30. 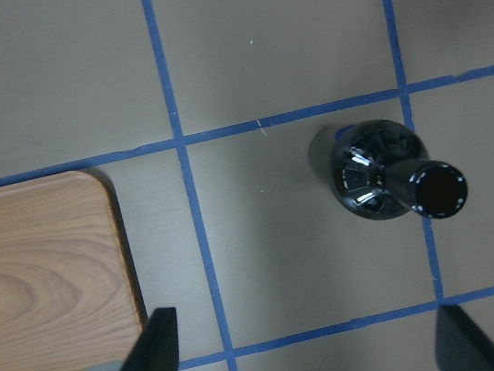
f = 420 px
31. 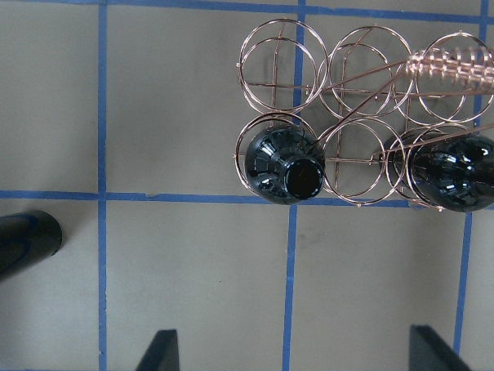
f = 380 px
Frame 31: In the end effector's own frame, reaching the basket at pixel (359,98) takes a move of 11.0 centimeters right, 15.2 centimeters up and 33.6 centimeters forward.
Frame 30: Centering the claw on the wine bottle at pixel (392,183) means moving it 5.7 centimeters right and 3.8 centimeters up.
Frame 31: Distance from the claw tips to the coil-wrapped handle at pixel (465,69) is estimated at 13.9 centimeters.
